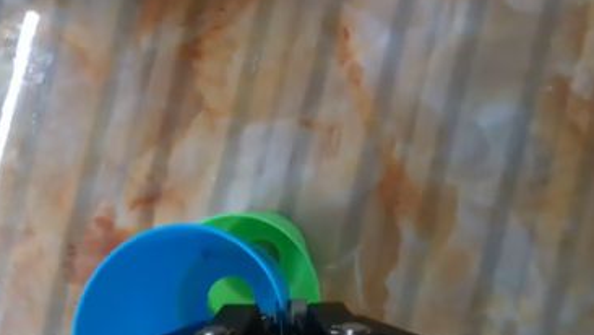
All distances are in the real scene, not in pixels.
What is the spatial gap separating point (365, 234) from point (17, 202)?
20.8 cm

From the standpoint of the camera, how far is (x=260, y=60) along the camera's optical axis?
1.392ft

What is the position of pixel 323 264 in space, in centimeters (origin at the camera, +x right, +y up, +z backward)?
(1.5, -5.5, -42.8)

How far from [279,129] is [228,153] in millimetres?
34

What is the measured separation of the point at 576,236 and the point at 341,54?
167 mm

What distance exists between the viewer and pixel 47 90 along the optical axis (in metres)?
0.435

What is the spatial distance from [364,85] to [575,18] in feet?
0.406

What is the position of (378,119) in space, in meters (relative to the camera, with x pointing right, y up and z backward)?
(0.047, 0.028, -0.421)

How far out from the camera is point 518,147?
41.5cm

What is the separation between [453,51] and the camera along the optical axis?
41.5cm

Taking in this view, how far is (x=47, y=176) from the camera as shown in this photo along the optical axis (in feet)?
1.439

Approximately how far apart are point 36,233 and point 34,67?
0.323 feet

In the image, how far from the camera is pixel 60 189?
438 millimetres

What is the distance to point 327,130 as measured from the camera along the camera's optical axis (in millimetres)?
424

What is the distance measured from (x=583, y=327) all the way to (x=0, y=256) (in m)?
0.339

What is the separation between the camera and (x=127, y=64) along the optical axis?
1.412ft

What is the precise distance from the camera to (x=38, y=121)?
43.7 centimetres

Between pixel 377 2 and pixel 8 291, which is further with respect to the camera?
pixel 8 291

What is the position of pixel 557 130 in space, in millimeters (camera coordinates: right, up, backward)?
(147, 21, -413)
